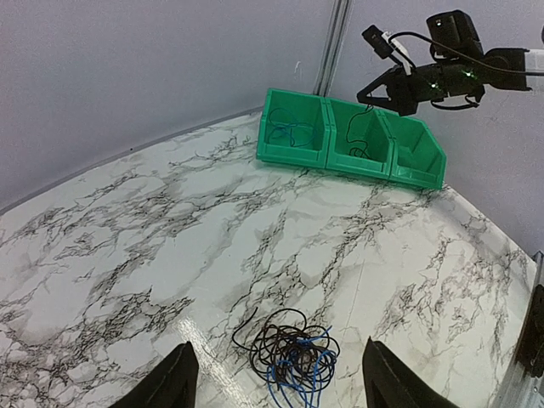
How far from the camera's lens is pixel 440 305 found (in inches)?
14.09

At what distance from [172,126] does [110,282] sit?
356 mm

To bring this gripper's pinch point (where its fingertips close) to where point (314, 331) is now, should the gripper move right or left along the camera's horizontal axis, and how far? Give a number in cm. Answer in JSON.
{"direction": "right", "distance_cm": 4.3}

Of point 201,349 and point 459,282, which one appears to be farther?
point 459,282

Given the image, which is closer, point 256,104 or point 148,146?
point 148,146

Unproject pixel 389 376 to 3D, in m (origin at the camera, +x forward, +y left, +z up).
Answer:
(0.067, -0.032, -0.047)

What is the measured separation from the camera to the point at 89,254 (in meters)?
0.338

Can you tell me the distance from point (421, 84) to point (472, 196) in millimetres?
356

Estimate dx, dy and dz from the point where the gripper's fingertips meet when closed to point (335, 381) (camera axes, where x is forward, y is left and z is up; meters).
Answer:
(0.186, -0.064, -0.139)

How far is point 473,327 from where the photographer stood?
0.334m

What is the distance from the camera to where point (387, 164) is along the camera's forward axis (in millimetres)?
486

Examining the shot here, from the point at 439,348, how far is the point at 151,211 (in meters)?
0.455

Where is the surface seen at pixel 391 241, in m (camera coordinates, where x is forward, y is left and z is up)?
(0.429, -0.181, -0.051)

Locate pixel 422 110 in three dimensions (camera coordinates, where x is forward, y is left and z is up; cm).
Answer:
(59.2, -34.4, 23.4)

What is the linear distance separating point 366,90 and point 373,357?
0.445 m

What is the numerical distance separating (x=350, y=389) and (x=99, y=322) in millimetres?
303

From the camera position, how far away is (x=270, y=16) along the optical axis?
520mm

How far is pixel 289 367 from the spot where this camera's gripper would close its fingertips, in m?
0.226

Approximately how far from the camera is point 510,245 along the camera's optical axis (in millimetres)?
464

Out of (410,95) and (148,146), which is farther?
(148,146)

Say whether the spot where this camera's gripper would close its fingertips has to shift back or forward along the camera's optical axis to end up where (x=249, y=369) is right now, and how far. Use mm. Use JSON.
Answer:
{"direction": "forward", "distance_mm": 185}

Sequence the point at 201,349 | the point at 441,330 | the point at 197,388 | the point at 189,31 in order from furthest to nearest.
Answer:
the point at 189,31 → the point at 441,330 → the point at 201,349 → the point at 197,388

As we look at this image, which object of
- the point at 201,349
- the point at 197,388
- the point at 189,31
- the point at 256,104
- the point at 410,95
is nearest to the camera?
the point at 197,388

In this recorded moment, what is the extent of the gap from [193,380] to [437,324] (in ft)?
1.207

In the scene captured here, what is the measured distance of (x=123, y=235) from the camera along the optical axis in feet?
1.210

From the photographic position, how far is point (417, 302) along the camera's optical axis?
35.9 cm

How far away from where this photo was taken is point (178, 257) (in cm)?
36.0
